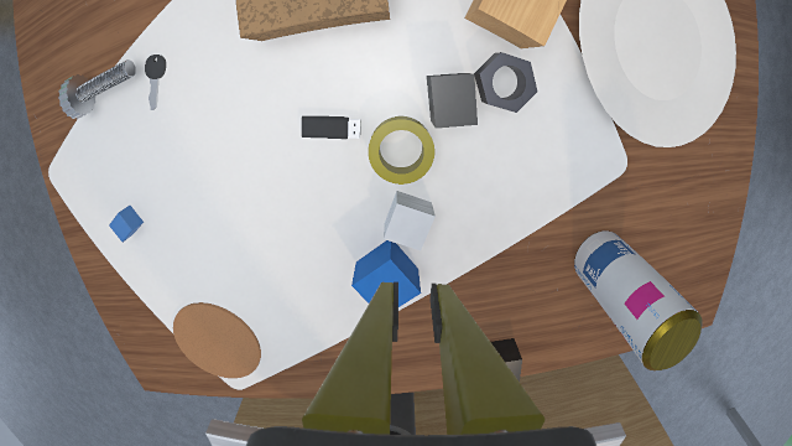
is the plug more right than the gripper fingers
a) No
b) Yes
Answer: a) No
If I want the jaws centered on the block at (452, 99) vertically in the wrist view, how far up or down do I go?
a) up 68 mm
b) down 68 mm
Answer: a) up 68 mm
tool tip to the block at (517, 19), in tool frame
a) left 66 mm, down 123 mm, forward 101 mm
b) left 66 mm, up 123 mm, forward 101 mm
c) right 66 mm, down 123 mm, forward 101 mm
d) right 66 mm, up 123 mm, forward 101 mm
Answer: d) right 66 mm, up 123 mm, forward 101 mm
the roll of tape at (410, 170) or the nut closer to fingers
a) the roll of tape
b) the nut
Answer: a) the roll of tape
